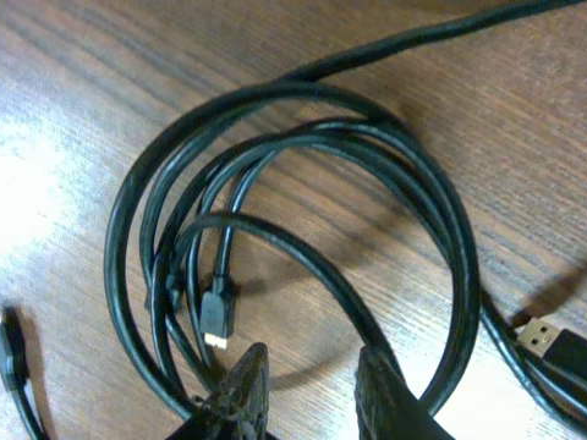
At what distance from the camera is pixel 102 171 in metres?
0.190

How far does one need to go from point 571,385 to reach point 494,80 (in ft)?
0.420

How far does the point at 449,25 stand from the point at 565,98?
0.052 meters

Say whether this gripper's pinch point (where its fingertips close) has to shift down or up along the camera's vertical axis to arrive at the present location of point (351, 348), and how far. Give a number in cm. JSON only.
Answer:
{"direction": "down", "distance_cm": 2.4}

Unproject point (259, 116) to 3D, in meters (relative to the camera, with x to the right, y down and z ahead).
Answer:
(-0.014, -0.043, 0.167)

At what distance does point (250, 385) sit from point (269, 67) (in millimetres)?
130

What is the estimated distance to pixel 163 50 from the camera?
17.2 centimetres

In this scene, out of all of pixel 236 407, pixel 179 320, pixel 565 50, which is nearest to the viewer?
pixel 236 407

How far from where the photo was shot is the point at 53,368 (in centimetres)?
22.0

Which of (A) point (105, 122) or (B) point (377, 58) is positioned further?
(A) point (105, 122)

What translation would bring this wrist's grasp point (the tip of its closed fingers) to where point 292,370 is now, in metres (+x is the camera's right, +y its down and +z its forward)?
(-0.005, 0.037, 0.094)

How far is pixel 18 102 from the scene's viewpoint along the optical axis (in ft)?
0.631

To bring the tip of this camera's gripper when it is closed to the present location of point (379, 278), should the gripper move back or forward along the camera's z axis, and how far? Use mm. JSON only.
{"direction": "forward", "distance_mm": 76}

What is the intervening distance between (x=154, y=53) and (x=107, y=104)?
0.033 meters

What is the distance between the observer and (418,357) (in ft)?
0.567

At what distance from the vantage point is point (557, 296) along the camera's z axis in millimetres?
156

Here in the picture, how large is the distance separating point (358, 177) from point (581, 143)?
0.280 feet

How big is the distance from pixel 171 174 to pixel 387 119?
0.088m

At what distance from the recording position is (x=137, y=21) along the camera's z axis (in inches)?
6.77

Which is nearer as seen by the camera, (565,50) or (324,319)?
(565,50)

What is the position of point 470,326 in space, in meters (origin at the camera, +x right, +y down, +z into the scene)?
(0.064, 0.039, 0.141)

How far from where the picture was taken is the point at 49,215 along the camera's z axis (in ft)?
0.658

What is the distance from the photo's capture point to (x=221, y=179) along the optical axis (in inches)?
6.45

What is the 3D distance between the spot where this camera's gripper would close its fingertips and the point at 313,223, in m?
0.085

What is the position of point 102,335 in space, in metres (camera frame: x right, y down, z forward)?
(-0.098, 0.059, 0.208)

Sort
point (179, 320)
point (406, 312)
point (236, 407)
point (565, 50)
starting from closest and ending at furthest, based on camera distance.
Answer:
1. point (236, 407)
2. point (565, 50)
3. point (406, 312)
4. point (179, 320)

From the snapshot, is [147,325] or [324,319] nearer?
[324,319]
